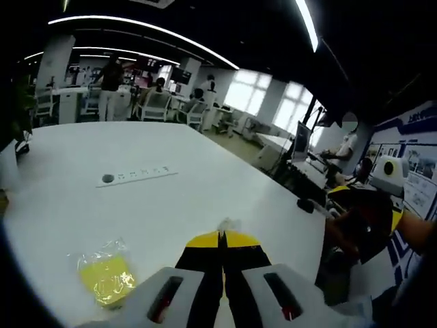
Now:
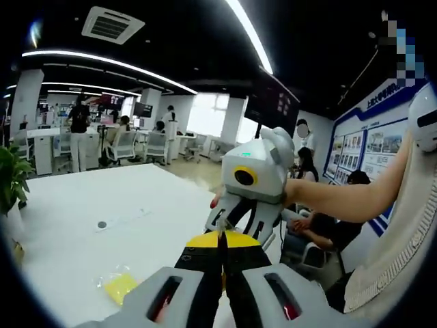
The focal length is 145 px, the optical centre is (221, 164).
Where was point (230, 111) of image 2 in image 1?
[270, 93]
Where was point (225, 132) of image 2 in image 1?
[262, 113]
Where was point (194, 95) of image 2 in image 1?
[236, 70]
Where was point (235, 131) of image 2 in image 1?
[273, 113]
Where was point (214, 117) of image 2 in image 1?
[253, 96]
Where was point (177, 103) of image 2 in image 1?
[216, 76]
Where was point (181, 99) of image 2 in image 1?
[221, 72]
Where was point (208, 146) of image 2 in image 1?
[243, 123]
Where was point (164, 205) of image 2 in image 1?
[194, 168]
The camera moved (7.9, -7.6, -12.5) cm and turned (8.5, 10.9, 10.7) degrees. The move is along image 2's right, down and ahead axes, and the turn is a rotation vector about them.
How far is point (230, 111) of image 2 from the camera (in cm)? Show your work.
In image 1: (270, 93)
Lens distortion: too large to triangulate
Depth by eye: about 519.4 cm
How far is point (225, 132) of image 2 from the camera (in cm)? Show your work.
In image 1: (262, 113)
Lens distortion: small
With the camera's turn undone = (262, 113) rotated by (-8.5, -10.9, -10.7) degrees = (225, 133)
Parallax in y = 133 - 132 = 1 px, too small to triangulate
Depth by eye: about 530.9 cm
